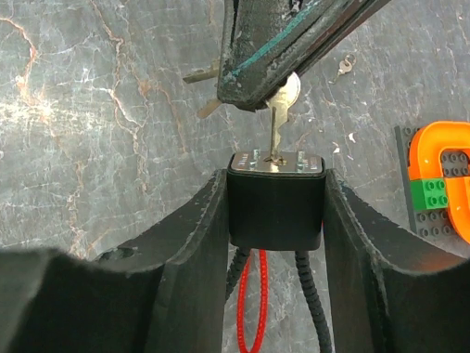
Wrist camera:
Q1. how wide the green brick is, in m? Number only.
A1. 0.036

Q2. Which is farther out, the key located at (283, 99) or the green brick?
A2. green brick

